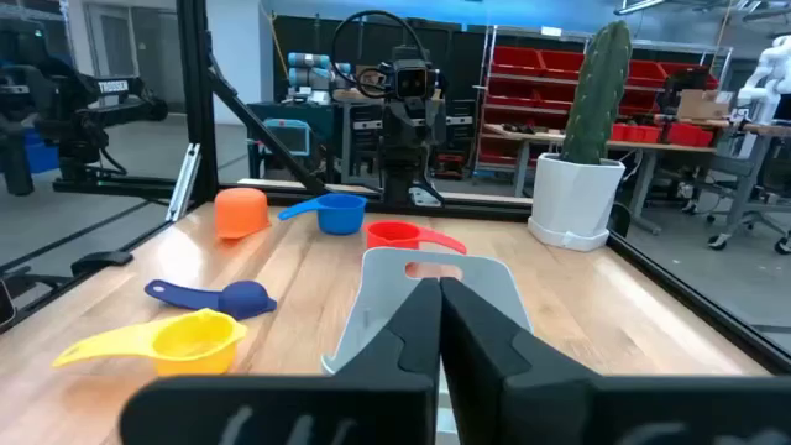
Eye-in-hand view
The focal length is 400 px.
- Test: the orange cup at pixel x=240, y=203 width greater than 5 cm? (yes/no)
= Yes
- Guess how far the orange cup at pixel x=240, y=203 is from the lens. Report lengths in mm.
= 598
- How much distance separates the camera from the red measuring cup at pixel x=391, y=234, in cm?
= 55.4
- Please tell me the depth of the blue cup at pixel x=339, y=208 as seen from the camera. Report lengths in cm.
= 60.6
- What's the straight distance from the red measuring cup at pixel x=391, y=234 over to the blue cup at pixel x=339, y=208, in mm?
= 102
